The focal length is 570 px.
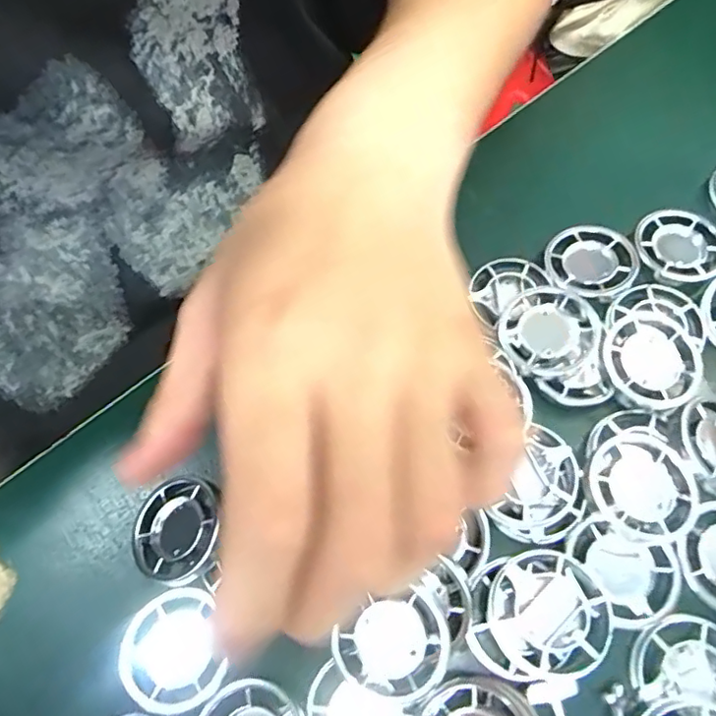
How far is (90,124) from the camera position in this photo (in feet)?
0.730

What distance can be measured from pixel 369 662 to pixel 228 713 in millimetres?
51

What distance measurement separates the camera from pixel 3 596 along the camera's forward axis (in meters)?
0.218

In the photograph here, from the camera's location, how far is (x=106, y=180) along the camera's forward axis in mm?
273

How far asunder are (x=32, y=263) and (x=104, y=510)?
12.5cm

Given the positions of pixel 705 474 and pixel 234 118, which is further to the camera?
pixel 234 118

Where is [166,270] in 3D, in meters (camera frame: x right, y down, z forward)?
(-0.100, -0.046, 0.299)

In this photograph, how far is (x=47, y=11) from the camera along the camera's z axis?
0.641 feet

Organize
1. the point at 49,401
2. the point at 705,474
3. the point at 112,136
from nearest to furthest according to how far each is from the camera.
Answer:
the point at 705,474 < the point at 112,136 < the point at 49,401

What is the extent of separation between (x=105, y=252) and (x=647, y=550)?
271 mm

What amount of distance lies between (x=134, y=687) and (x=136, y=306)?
18.0cm

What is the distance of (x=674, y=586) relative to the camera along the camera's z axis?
0.200 meters

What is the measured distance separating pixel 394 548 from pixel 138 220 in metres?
0.226

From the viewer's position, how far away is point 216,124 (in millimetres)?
270

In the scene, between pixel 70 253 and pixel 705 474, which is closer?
pixel 705 474

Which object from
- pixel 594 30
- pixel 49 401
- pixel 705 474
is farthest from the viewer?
pixel 594 30

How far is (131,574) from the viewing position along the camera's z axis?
0.721 feet

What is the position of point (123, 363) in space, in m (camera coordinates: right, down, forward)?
(-0.133, 0.003, 0.324)

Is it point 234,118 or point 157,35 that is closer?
point 157,35

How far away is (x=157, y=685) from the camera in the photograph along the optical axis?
0.634 ft

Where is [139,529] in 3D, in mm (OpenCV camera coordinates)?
(-83, 65, 217)

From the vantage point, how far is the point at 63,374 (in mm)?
298

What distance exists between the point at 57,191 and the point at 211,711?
0.226 metres
